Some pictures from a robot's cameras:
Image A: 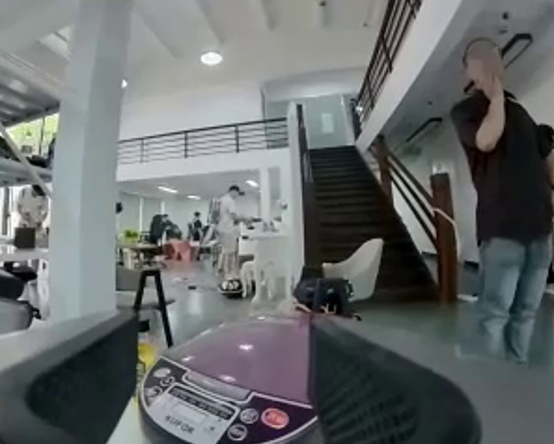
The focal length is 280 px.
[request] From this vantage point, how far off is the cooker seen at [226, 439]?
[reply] 0.22 meters.
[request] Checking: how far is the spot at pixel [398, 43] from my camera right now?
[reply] Estimated at 3.12 meters.
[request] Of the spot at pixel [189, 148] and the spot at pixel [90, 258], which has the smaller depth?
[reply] Pretty sure it's the spot at pixel [90, 258].
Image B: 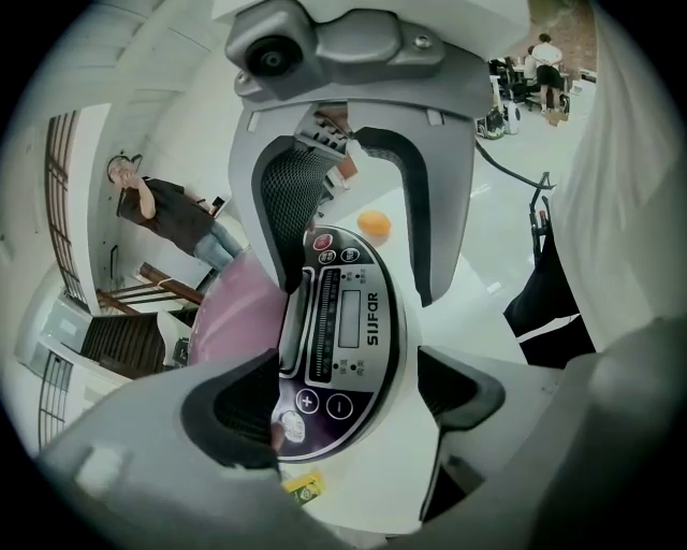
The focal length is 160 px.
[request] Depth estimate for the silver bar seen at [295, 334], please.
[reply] About 0.11 meters from the camera.
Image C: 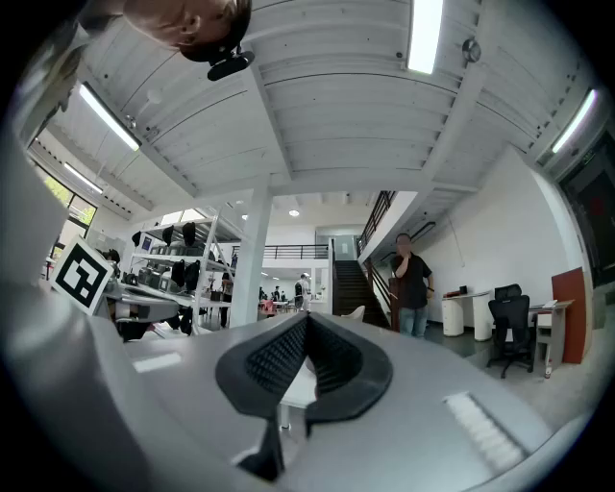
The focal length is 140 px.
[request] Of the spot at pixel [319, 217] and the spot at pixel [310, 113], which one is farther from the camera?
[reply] The spot at pixel [319, 217] is deeper.
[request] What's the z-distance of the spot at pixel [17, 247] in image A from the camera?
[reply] Depth: 1.11 meters.
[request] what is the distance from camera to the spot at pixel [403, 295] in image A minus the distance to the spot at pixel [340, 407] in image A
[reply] Around 3.06 meters deeper.
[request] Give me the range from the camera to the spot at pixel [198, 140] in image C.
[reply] 1.36 meters or so.
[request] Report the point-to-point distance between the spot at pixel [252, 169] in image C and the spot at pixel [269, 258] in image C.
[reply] Estimated: 5.94 meters.
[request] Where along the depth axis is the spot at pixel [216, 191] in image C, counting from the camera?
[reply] Estimated at 2.12 meters.
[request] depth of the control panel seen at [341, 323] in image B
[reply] The camera is 0.10 meters from the control panel seen at [341, 323] in image B.
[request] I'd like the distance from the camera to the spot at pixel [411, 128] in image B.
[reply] The depth is 0.05 meters.
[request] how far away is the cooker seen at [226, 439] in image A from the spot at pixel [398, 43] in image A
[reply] Best guess: 4.13 meters.
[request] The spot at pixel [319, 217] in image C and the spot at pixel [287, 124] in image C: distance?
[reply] They're about 5.99 meters apart.
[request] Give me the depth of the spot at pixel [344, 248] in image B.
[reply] Roughly 0.14 meters.
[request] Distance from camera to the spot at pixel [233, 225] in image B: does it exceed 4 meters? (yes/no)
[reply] No.
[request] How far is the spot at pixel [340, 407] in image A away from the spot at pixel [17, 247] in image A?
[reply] They're about 1.71 meters apart.
